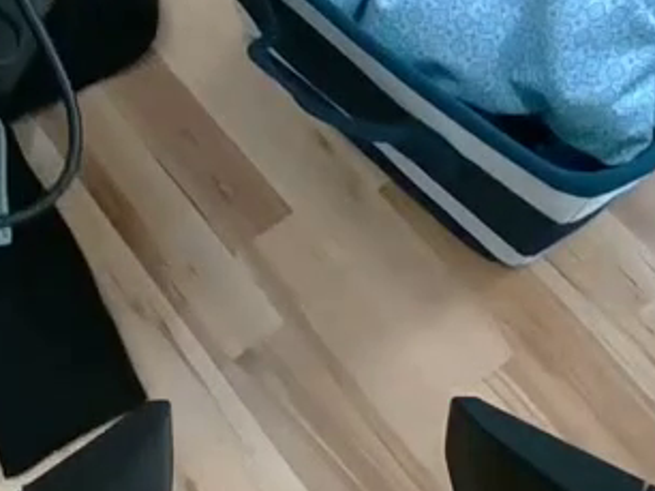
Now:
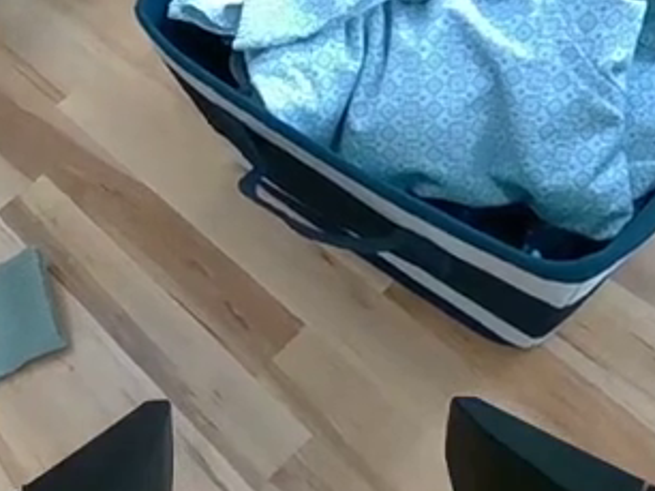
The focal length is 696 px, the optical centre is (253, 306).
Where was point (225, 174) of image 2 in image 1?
[233, 37]
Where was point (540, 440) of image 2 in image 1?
on the gripper
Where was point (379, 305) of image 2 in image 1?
[372, 201]
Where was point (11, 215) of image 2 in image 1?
out of view
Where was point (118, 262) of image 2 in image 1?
[107, 119]
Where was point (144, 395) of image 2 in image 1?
[117, 260]
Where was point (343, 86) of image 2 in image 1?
out of view
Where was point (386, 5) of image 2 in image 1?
out of view
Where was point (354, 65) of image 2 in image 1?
out of view
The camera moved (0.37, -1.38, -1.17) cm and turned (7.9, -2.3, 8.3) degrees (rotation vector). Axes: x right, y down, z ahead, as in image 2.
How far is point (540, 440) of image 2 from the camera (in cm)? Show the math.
Same point in image 1: it moves with the camera, so can't triangulate
Depth by eye ≈ 8.8 cm
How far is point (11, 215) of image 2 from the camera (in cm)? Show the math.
Same point in image 1: out of view, so can't triangulate
Depth by eye ≈ 50.0 cm
